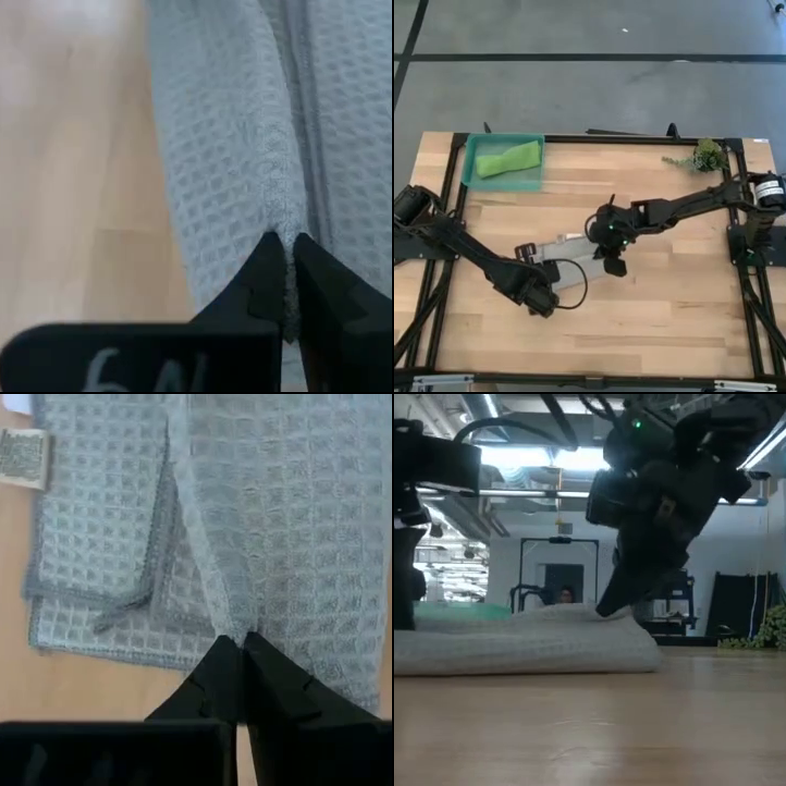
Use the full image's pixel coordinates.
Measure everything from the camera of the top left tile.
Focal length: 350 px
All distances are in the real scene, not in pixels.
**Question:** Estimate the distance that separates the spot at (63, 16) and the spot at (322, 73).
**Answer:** About 0.190 m.

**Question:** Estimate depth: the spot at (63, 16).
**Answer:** About 0.256 m.

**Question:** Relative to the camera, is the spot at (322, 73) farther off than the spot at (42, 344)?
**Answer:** Yes.

